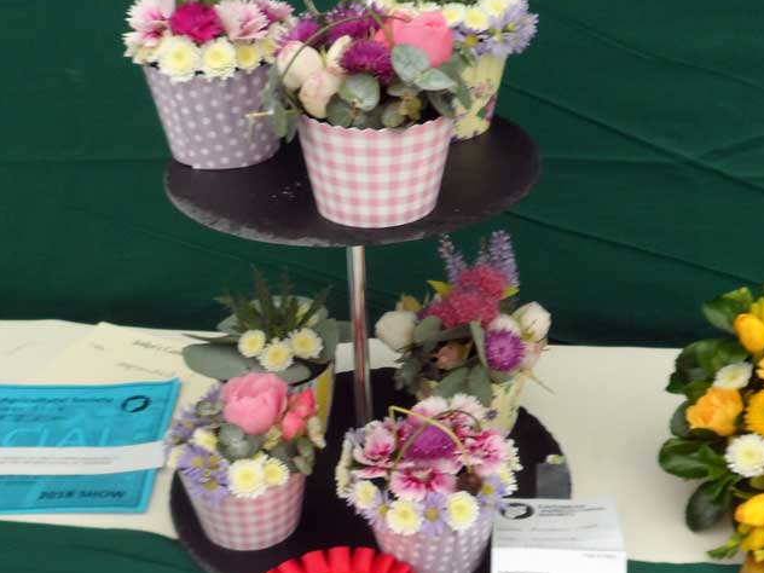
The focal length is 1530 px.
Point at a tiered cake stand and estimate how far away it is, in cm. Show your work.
Pixel: (302, 224)
Endpoints: (307, 549), (456, 145)
Size in pixels = √((456 - 307)² + (549 - 145)²) = 431 px
True size ≈ 20.5 cm
Depth = focal length · true size / size in pixels = 1530 · 20.5 / 431 = 72.8 cm
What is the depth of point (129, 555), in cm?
81.9
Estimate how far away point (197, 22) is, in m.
0.690
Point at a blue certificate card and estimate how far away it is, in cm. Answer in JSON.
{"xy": [42, 445], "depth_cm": 91.5}
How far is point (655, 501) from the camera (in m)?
0.839
